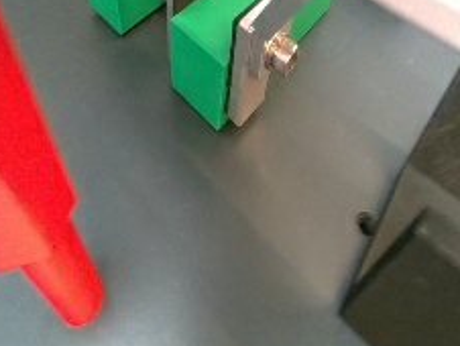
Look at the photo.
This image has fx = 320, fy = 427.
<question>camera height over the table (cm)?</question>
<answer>11.2 cm</answer>
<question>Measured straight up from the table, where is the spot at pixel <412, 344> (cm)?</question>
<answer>1.7 cm</answer>
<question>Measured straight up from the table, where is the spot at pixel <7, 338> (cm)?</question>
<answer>0.0 cm</answer>
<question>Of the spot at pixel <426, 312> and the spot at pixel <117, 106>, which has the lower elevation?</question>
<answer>the spot at pixel <117, 106></answer>
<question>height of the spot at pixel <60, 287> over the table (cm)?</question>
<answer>2.7 cm</answer>
